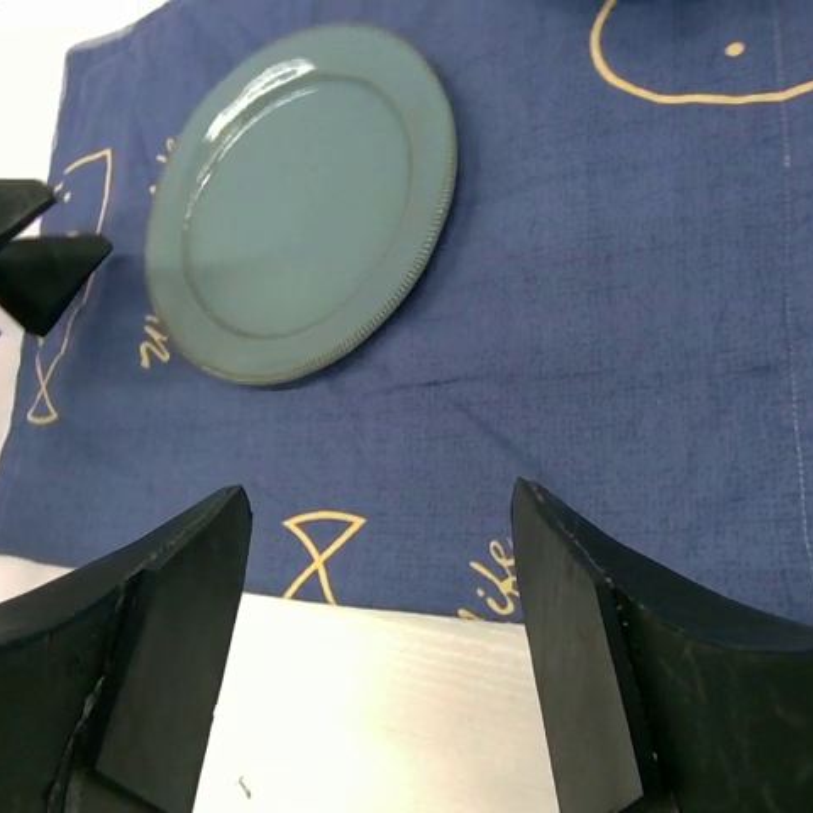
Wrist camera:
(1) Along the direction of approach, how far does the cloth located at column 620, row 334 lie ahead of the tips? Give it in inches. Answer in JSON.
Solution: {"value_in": 5.3}
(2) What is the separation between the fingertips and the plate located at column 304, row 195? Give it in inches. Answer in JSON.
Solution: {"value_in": 11.4}
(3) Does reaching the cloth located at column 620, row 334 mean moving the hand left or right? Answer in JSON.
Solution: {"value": "right"}
